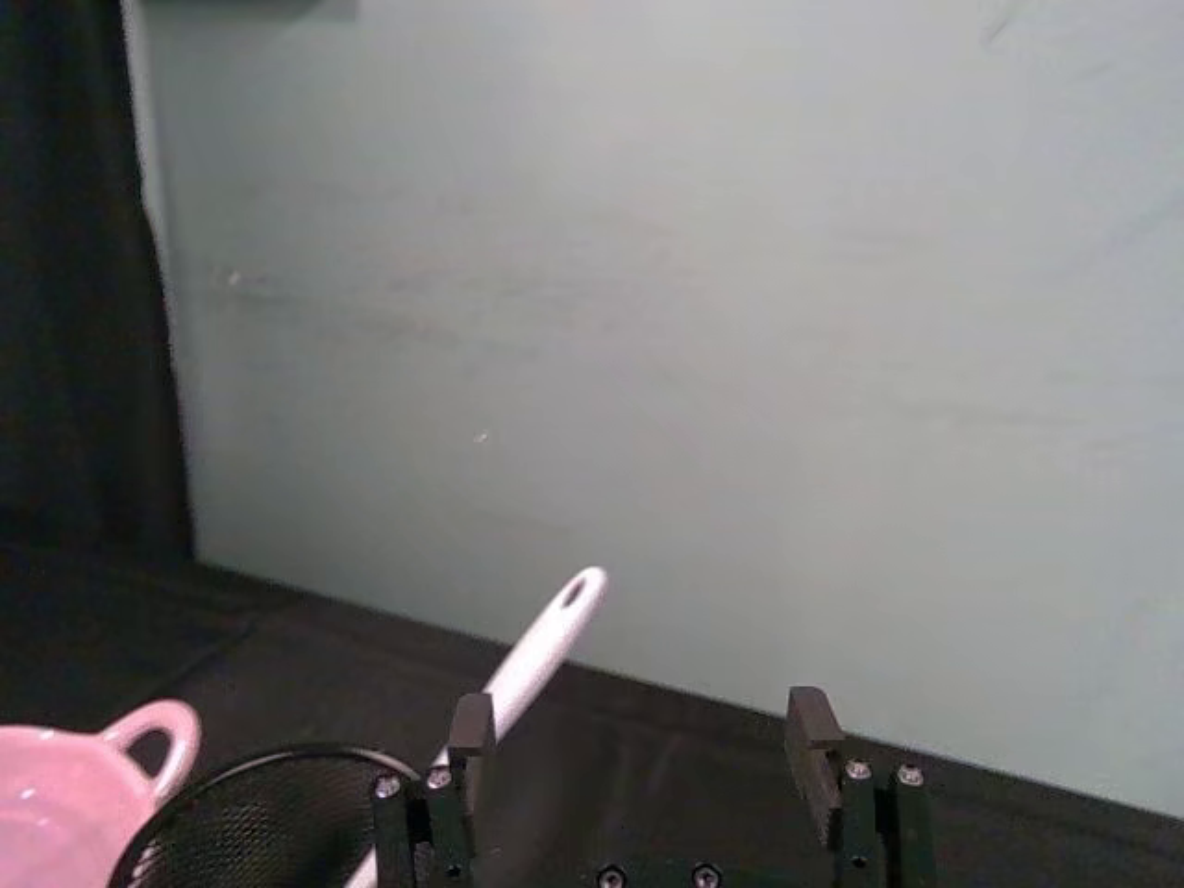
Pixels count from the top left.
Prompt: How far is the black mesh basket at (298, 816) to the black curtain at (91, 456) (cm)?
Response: 79.7cm

